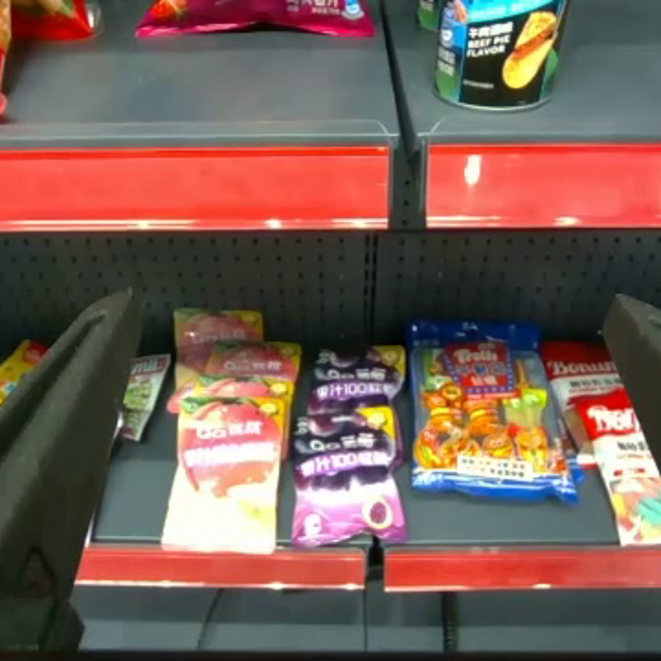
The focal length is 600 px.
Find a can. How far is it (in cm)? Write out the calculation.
Location: (498, 63)
Opposite edges: (437, 55), (559, 55)
Apparent size = 559 − 437 = 122 px
Physical size ≈ 6.2 cm
Distance = focal length × physical size / apparent size = 600 × 6.2 / 122 = 30.5 cm
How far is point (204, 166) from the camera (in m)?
0.292
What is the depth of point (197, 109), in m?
0.322
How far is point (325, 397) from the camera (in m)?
0.694
